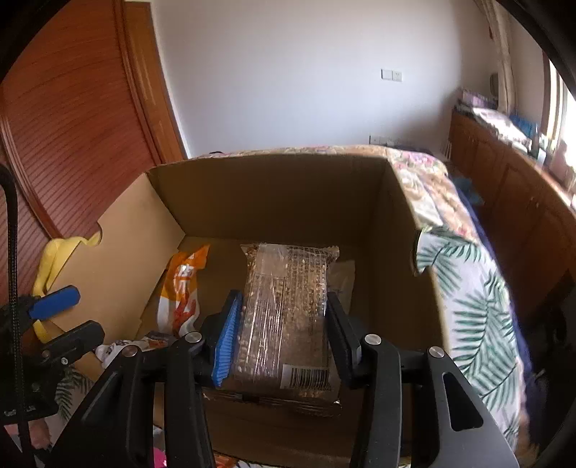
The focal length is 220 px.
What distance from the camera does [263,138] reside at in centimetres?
186.0

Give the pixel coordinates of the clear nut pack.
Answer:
(284, 309)

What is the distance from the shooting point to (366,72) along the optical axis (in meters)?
1.265

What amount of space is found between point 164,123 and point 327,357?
2144 millimetres

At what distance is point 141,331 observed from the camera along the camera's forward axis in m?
0.219

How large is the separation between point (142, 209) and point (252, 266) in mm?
219

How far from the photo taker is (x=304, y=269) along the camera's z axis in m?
0.118

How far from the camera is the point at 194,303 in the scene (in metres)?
0.227

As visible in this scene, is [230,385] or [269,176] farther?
[269,176]

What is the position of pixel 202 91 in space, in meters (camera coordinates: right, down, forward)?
(-0.715, -1.319, 1.565)

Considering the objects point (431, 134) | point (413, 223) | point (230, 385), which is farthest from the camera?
point (431, 134)

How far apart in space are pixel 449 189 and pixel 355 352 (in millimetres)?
1029

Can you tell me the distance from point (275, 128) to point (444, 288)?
1.888 m

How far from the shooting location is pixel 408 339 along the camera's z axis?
11.4 centimetres

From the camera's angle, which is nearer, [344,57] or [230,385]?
[230,385]

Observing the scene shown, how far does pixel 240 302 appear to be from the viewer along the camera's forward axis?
108mm

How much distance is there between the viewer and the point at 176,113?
67.81 inches

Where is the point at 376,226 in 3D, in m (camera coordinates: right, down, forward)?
(0.102, -0.014, 0.225)
